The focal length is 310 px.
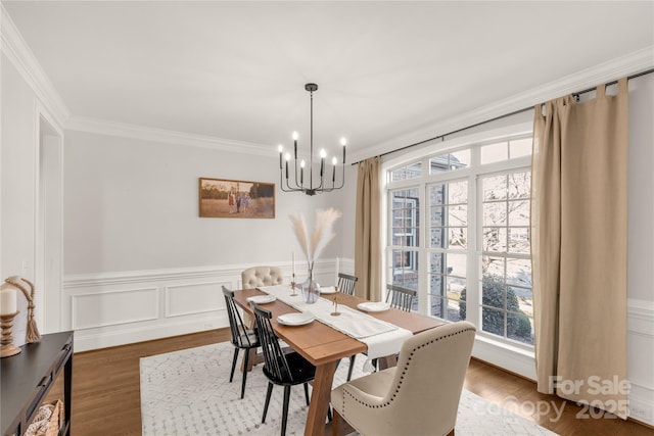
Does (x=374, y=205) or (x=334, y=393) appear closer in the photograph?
(x=334, y=393)

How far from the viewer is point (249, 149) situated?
459 cm

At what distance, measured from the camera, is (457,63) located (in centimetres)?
231

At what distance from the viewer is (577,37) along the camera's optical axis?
2002 mm

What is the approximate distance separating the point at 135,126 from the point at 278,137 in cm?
173

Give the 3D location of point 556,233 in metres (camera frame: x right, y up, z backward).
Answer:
(1.89, -0.13, -2.56)

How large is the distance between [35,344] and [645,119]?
13.7 ft

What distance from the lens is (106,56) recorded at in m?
2.23

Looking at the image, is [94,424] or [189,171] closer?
[94,424]

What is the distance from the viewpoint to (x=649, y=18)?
1.82 m

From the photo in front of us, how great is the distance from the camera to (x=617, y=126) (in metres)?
2.29

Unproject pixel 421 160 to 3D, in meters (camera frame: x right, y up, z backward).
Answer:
(1.26, 0.76, -4.13)

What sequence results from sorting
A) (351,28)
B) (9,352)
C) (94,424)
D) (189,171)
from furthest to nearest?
(189,171) → (94,424) → (351,28) → (9,352)

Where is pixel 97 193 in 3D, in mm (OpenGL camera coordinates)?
(-2698, 288, -3646)

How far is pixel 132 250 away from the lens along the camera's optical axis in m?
3.82

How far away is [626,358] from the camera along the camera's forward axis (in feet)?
7.55

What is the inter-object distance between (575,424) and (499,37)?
2.78m

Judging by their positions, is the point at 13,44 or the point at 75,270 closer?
the point at 13,44

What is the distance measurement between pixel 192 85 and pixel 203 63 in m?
0.43

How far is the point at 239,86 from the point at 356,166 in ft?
9.02

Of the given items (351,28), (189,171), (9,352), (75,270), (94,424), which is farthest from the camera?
(189,171)

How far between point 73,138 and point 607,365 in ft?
18.0

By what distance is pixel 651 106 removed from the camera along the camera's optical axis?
2225 mm
